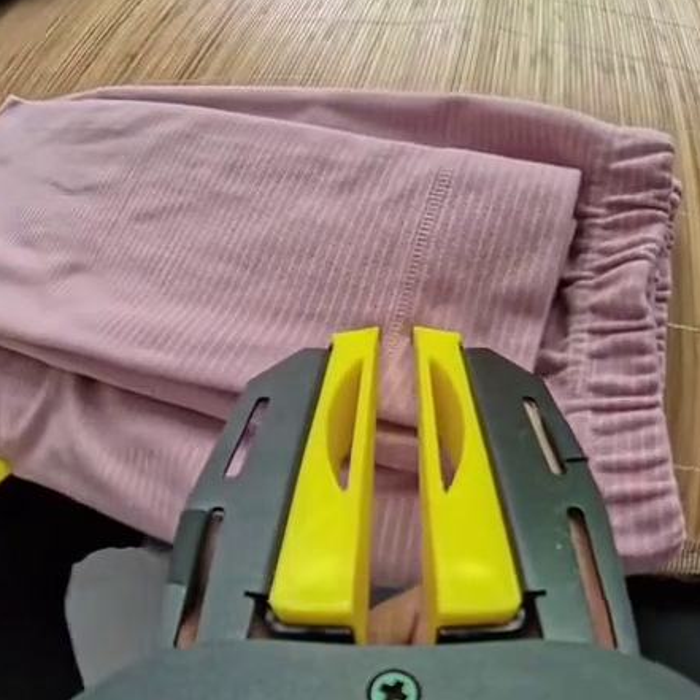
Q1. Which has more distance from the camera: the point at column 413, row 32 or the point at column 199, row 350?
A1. point at column 413, row 32

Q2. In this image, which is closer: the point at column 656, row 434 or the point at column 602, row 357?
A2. point at column 656, row 434

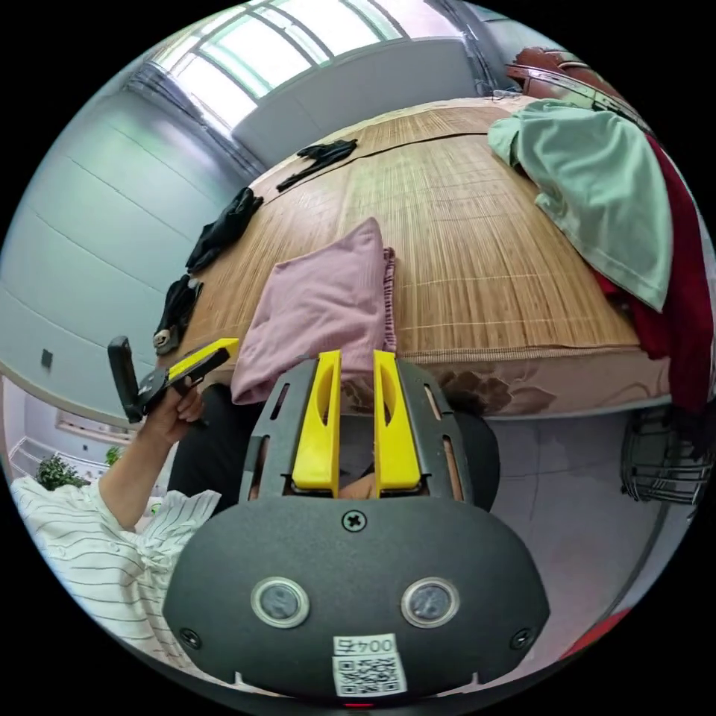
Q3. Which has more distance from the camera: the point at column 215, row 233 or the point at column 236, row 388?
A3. point at column 215, row 233

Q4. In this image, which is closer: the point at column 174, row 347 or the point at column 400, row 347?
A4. point at column 400, row 347

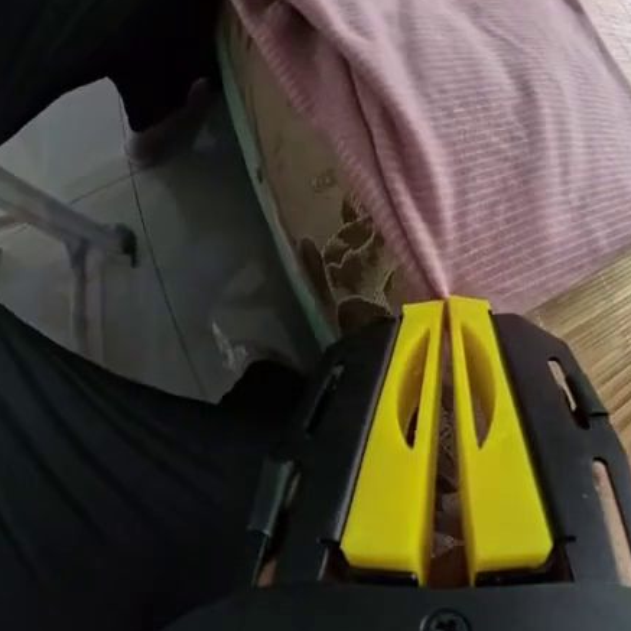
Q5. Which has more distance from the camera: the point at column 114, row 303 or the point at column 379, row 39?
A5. point at column 114, row 303

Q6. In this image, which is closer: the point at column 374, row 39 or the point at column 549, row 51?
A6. point at column 374, row 39

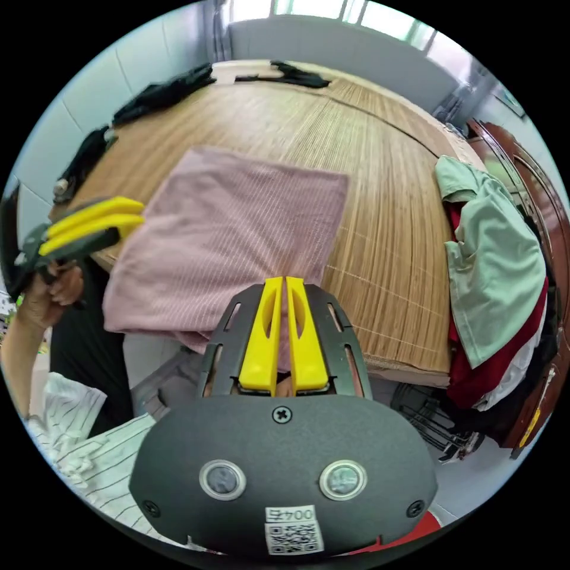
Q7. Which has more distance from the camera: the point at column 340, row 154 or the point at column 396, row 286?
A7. point at column 340, row 154

